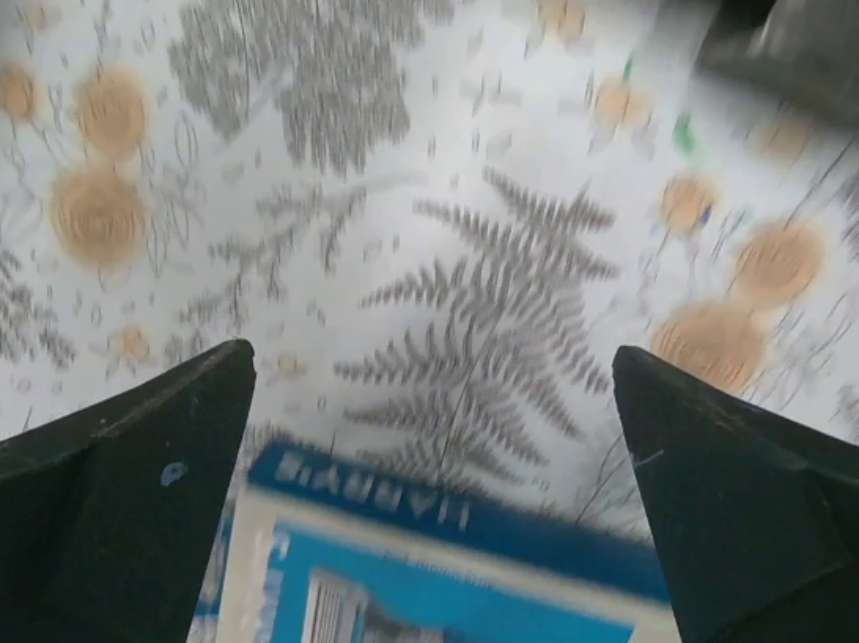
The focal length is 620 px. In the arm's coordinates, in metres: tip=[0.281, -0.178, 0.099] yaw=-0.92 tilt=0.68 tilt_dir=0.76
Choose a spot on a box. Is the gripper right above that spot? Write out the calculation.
Box: pixel (357, 560)
Spot straight below the gripper: (454, 286)
Error right in the picture ≈ -0.032 m
Error up in the picture ≈ -0.095 m
Picture right, in the arm's axes = (cos(yaw), sin(yaw)) = (cos(-0.92), sin(-0.92)) = (0.606, -0.796)
Picture up, in the arm's axes = (-sin(yaw), cos(yaw)) = (0.796, 0.606)
Move = error right * picture right + error up * picture up = -0.032 * (0.606, -0.796) + (-0.095) * (0.796, 0.606) = (-0.095, -0.032) m
Goal = tip + move = (0.281, -0.178) + (-0.095, -0.032) = (0.186, -0.210) m
Distance to move = sqrt((-0.095)^2 + (-0.032)^2) = 0.100 m
Lined up (within 0.02 m)? 0.100 >= 0.02, so no
